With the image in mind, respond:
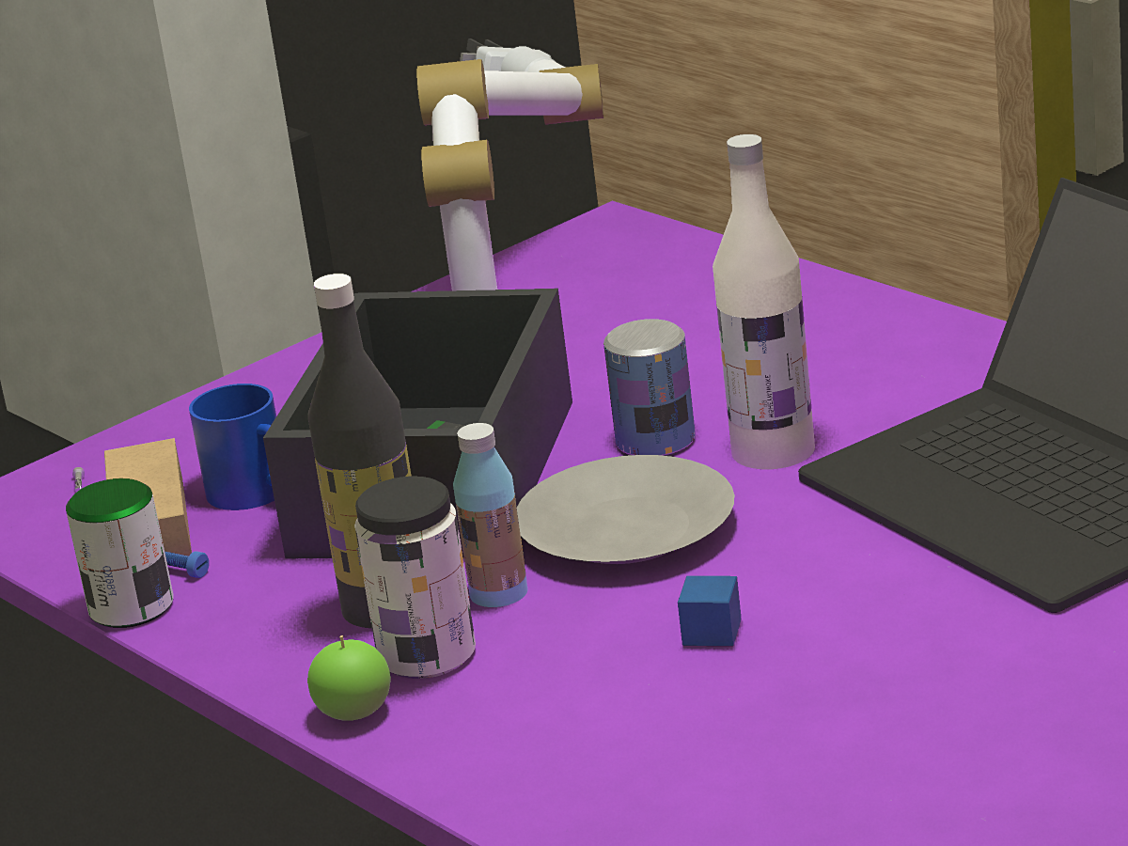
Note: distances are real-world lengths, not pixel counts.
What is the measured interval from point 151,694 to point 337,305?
2.013 meters

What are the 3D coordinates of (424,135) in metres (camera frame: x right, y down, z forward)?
(-0.303, -0.624, 6.146)

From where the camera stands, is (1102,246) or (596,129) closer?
(1102,246)

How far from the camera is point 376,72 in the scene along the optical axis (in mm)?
6560

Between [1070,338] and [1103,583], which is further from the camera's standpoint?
[1070,338]

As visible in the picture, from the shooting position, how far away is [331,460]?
230.1cm

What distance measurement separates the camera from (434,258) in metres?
5.525

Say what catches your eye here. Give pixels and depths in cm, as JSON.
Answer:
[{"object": "laptop", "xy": [1026, 433], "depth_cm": 251.4}, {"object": "mug", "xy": [234, 445], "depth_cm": 255.8}]

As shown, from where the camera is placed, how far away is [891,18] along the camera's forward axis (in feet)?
11.202

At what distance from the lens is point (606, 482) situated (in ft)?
8.285

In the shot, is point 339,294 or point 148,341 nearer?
point 339,294

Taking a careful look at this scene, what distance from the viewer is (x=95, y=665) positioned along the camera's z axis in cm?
425.9

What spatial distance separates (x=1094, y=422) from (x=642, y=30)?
56.16 inches

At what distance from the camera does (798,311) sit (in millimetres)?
2490

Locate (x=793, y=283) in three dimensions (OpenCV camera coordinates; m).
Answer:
(0.201, -0.122, 2.475)

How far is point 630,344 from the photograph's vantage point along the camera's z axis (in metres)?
2.548

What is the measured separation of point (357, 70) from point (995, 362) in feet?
13.640

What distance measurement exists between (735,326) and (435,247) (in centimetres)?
312.4
